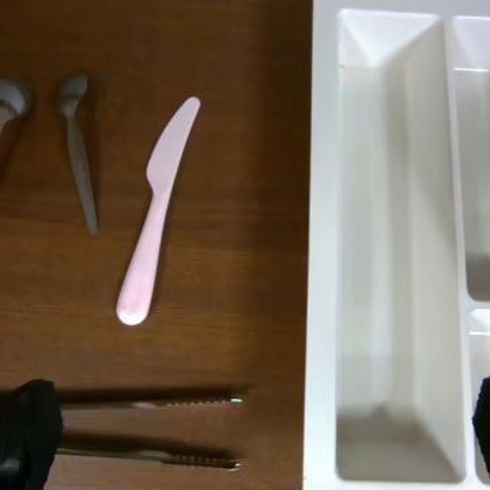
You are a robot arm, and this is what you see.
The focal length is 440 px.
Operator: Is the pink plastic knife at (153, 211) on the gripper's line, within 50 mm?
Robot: No
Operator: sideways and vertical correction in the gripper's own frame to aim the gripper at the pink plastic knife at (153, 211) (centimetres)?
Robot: The in-plane displacement from the gripper axis to the pink plastic knife at (153, 211) amounts to 8.3 cm to the left and 4.4 cm down.
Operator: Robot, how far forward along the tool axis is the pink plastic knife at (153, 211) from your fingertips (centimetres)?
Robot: The remaining forward travel before the fingers are even with the pink plastic knife at (153, 211) is 22.2 cm.
